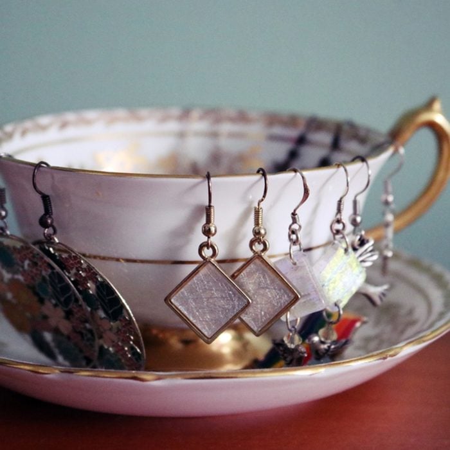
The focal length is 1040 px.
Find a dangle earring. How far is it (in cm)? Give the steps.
Location: (94, 298)
Edges: (33, 173), (135, 369)
Size in the image = √((135 - 33)² + (369 - 173)²) = 221 px
True size ≈ 5.5 cm
Distance from the camera = focal length · true size / size in the image = 1040 · 5.5 / 221 = 25.9 cm
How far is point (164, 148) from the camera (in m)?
0.35
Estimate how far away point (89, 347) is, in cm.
27.0
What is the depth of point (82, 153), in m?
0.34
